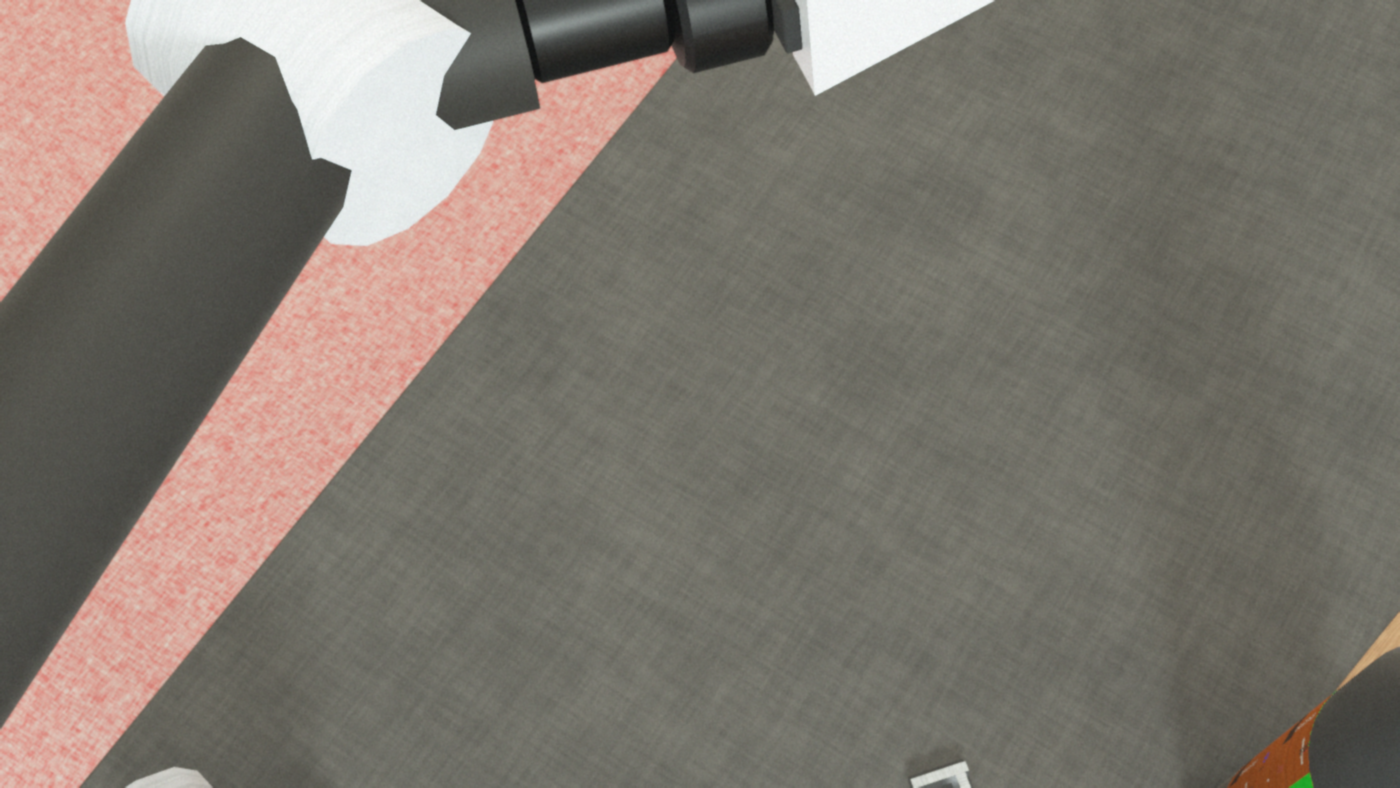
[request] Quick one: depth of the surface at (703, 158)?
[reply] around 874 millimetres
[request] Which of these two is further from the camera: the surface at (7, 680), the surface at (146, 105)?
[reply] the surface at (146, 105)
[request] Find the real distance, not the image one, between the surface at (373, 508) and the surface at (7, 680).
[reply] around 381 millimetres
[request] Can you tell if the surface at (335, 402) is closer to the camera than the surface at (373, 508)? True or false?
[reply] false
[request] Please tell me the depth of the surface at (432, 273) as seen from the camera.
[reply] around 1709 millimetres
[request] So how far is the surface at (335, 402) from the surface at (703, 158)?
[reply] around 864 millimetres
